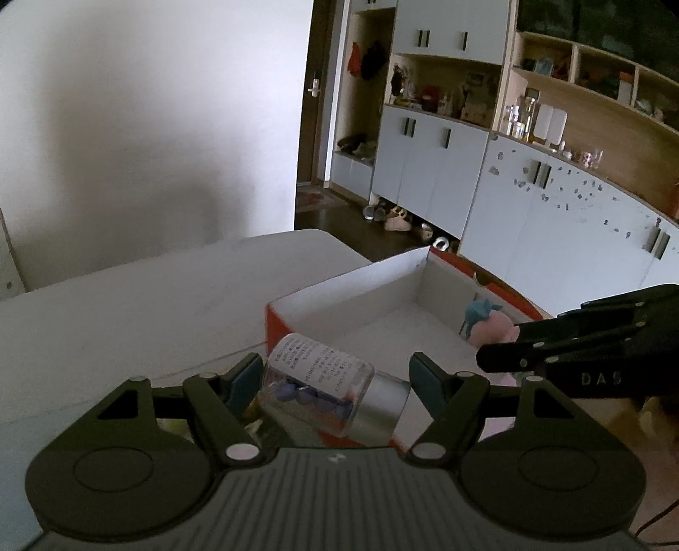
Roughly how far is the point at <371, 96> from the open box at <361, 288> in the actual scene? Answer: Approximately 267.5cm.
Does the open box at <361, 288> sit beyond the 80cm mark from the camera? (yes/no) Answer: No.
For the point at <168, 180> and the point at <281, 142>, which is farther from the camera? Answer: The point at <281, 142>.
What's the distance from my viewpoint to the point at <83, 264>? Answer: Approximately 87.9cm.
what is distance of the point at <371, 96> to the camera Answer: Approximately 245.7cm.
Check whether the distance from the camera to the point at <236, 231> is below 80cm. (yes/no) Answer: No.
